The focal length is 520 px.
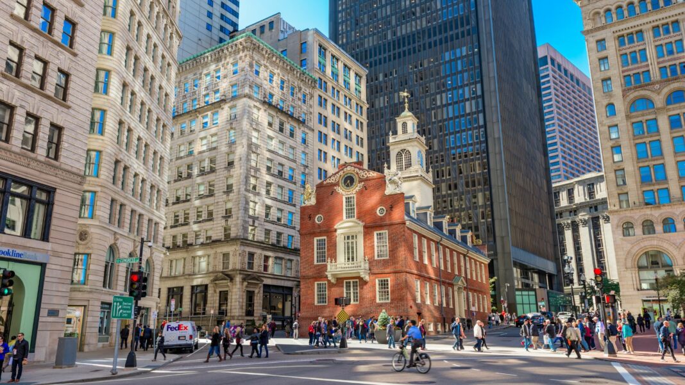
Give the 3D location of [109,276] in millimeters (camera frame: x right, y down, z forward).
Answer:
(-16852, 6073, 37594)

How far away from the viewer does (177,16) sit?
53031 mm

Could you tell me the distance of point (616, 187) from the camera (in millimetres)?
67250

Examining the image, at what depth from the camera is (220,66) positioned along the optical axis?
71.5 meters

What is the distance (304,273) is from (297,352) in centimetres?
2182

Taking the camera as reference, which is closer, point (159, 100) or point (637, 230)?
point (159, 100)

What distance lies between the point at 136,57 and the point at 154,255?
55.4 ft

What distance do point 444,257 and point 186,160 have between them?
37687 mm

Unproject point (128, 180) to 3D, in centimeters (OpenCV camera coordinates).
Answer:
(-1659, -95, 4034)

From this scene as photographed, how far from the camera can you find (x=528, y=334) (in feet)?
97.8

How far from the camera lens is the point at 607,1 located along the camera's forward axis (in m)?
71.6

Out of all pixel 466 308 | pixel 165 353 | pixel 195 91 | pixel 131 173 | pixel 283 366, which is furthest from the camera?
pixel 195 91

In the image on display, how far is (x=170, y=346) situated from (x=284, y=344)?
949 centimetres

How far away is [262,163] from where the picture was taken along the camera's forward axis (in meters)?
67.8

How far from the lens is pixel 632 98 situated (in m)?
68.0

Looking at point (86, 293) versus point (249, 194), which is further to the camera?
point (249, 194)

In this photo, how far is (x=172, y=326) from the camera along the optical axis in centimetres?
3238

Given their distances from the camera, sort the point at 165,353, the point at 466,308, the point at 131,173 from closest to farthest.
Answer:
1. the point at 165,353
2. the point at 131,173
3. the point at 466,308

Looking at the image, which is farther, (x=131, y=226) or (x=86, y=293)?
(x=131, y=226)

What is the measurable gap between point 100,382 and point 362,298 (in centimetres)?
3221

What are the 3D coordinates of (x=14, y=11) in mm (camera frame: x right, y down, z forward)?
(-16045, -8846, 25438)

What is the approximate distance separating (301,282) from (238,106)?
28.2 meters

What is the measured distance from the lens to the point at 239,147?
66.1 meters
